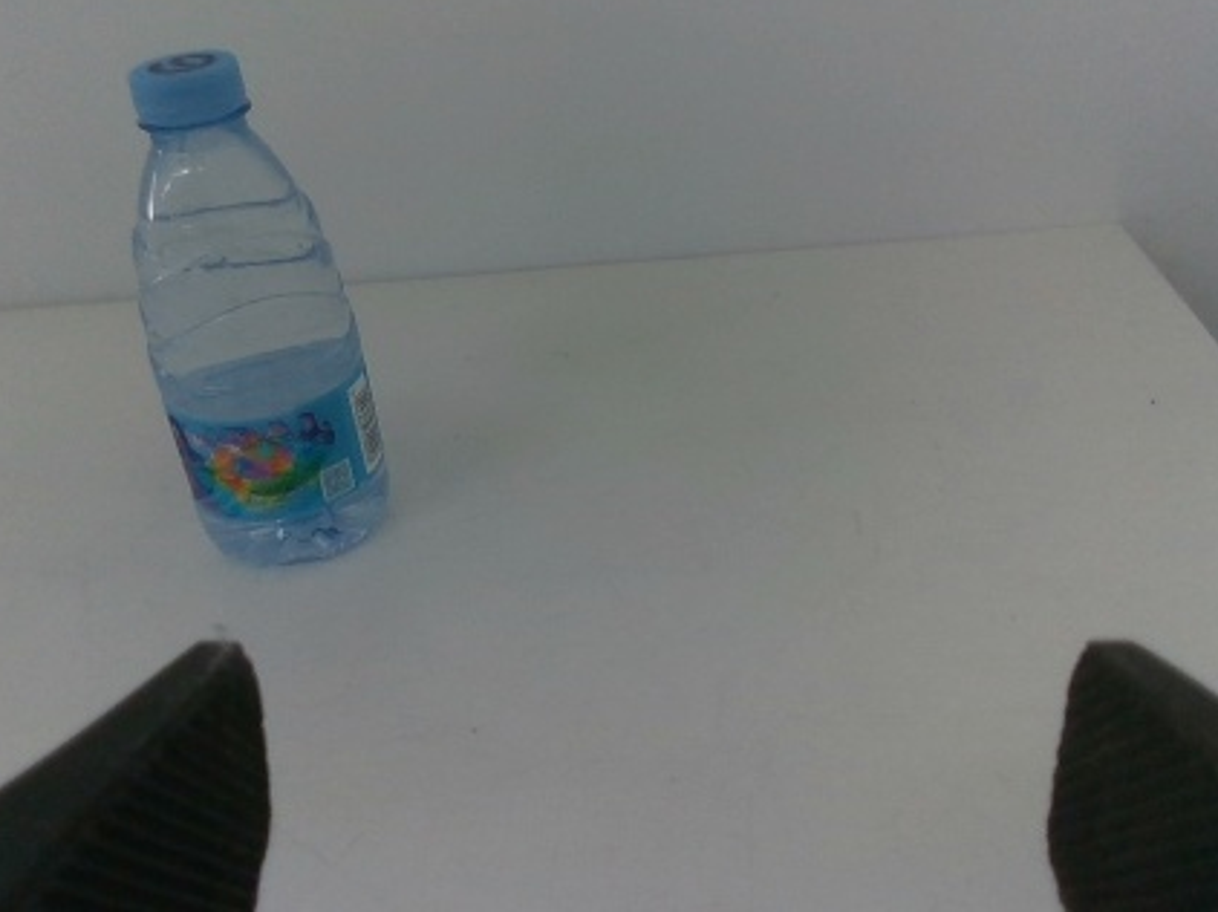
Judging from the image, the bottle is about 0.168 m long.
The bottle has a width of 0.062 m.
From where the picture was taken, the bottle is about 0.408 m away.
